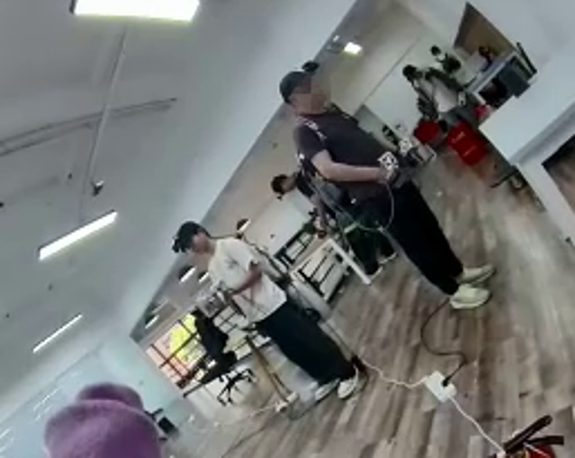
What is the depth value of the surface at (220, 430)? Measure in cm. 304.7
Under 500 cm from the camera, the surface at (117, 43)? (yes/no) yes
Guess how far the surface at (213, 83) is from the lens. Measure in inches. 158.5
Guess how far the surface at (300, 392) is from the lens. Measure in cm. 261.5
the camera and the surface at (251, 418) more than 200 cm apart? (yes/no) yes
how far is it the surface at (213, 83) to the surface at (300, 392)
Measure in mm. 3490
